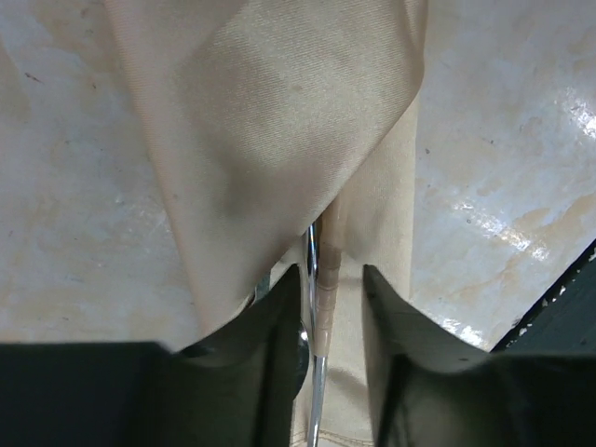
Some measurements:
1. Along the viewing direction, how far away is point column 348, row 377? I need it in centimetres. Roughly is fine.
19 centimetres
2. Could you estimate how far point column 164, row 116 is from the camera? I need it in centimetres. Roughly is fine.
11 centimetres
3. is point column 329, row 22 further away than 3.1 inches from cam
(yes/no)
yes
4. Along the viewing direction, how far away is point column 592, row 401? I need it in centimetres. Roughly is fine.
3 centimetres
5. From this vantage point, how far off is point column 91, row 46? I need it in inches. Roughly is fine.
5 inches
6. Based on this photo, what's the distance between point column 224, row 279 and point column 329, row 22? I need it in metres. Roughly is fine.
0.08 metres
